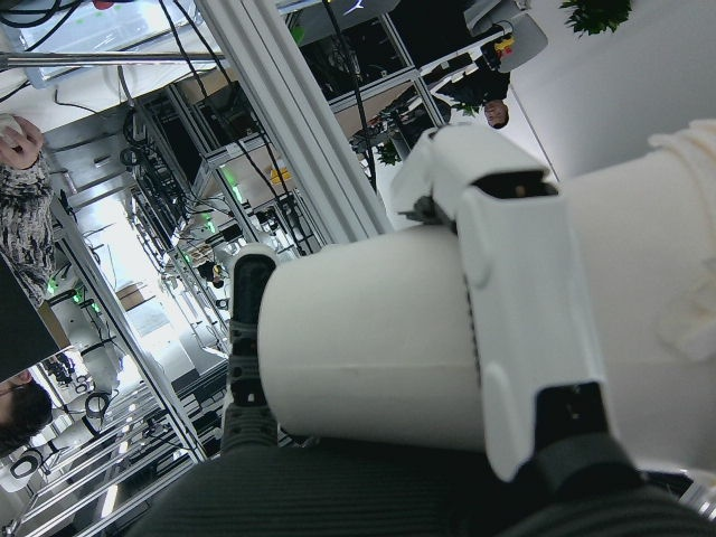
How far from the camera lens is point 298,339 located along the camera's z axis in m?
0.120

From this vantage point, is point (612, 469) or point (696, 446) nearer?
point (612, 469)

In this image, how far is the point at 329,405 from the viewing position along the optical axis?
0.116 meters

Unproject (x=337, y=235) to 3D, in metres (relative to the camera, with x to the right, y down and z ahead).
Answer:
(-0.022, -0.036, 0.511)

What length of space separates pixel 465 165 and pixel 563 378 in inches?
1.57

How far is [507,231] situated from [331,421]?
0.201 ft

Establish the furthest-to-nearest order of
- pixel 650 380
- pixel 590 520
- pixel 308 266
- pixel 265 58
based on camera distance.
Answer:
pixel 265 58
pixel 308 266
pixel 650 380
pixel 590 520

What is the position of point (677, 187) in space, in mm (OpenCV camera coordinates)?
(59, -16, 96)

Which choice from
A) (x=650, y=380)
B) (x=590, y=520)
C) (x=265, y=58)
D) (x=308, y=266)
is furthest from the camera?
(x=265, y=58)

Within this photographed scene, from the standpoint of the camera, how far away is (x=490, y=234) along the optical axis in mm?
82

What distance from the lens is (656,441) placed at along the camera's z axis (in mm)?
99

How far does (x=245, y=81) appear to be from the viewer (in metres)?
0.506

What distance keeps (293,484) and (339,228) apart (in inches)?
16.48

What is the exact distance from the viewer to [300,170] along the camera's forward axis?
0.512m

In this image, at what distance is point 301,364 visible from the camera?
118 millimetres

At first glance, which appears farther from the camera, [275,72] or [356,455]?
[275,72]

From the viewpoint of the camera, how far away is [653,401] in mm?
95

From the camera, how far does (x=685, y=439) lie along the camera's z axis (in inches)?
3.97

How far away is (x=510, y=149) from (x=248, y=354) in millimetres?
98

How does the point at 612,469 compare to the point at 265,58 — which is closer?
the point at 612,469

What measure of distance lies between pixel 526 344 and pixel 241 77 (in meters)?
0.496

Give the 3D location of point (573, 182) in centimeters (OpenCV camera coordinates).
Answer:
(4.4, -1.8, 10.6)
